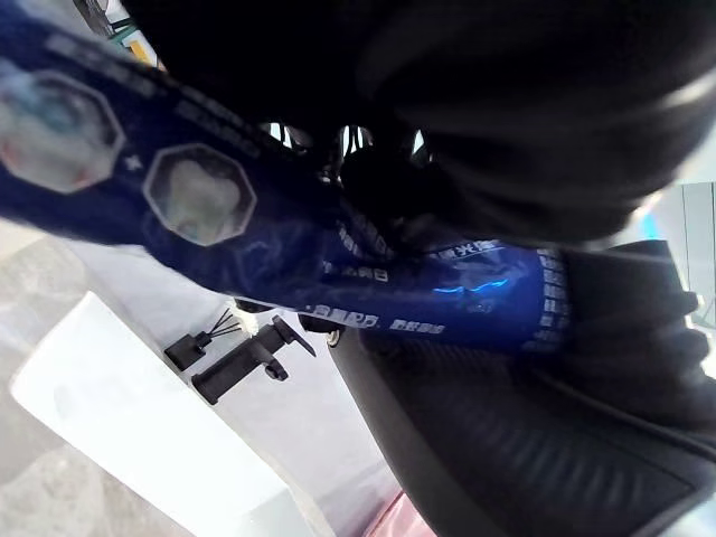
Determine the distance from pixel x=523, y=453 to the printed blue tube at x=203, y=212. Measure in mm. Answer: 75 mm
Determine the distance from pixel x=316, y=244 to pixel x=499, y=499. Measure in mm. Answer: 58 mm
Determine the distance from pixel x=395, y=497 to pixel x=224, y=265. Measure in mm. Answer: 906 mm
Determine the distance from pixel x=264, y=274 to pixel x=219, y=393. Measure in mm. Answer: 521 mm
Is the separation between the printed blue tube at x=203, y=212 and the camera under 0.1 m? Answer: Yes
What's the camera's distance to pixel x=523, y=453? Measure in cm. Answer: 6.5 cm
